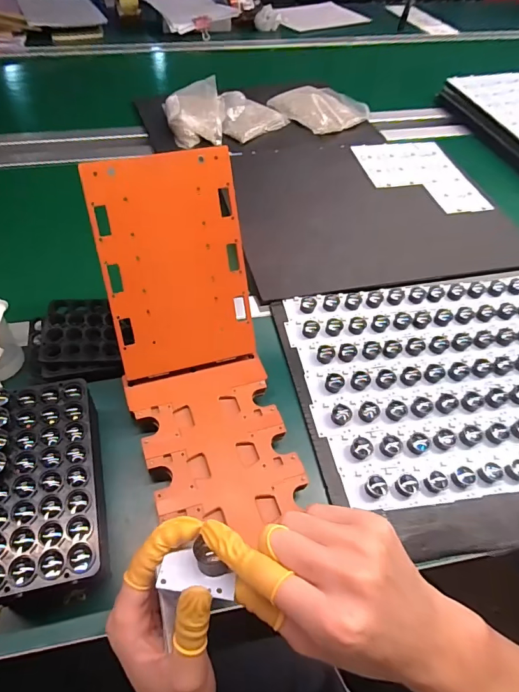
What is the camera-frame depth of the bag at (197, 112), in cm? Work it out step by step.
Edges: (193, 82), (193, 148)
Actual size across the line of sight ≈ 13.7 cm
Size in pixels = 148 - 82 = 66 px
Focal length ≈ 410 px
Distance from the camera = focal length · actual size / size in pixels = 410 · 13.7 / 66 = 85.1 cm
